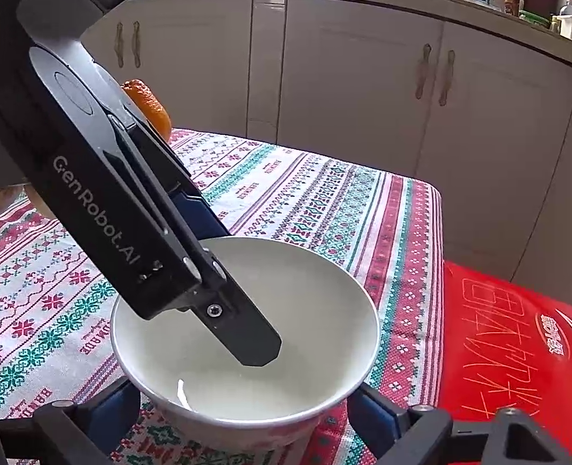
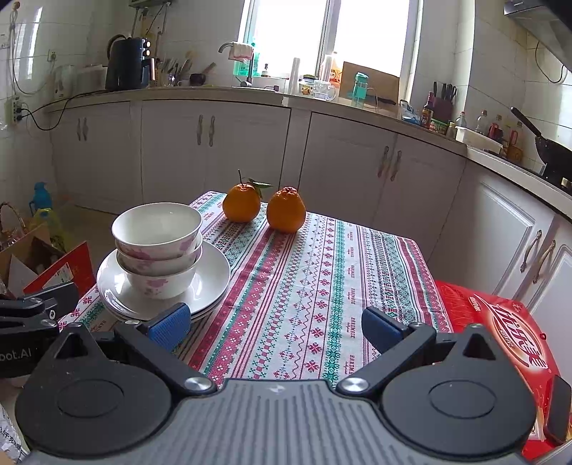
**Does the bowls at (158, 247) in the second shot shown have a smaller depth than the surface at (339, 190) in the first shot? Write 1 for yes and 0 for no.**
1

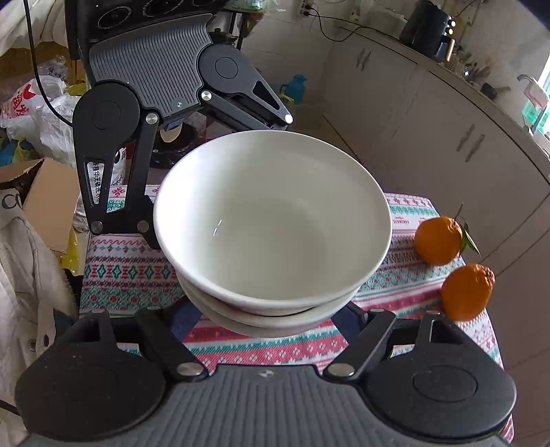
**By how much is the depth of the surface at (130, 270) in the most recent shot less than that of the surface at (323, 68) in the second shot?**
103.2 cm

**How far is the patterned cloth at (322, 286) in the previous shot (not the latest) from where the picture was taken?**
42.6 cm

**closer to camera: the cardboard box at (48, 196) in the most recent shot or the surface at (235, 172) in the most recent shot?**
the surface at (235, 172) in the most recent shot

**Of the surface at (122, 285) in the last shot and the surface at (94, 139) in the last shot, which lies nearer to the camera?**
the surface at (94, 139) in the last shot

